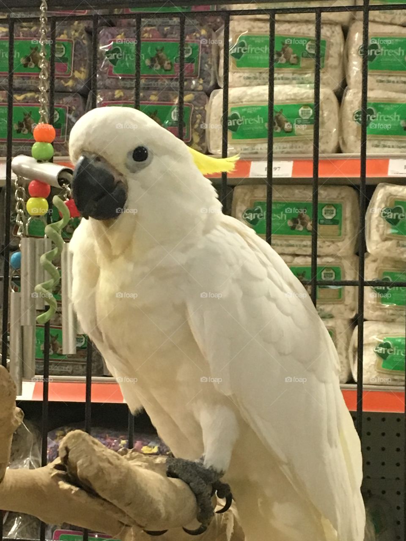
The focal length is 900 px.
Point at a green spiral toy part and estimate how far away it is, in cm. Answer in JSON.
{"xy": [49, 258], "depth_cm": 89.5}
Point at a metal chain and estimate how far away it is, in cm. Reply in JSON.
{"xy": [20, 207], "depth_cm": 91.6}
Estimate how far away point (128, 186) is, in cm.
82.4
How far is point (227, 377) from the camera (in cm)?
81.7
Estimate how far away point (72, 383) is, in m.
1.124
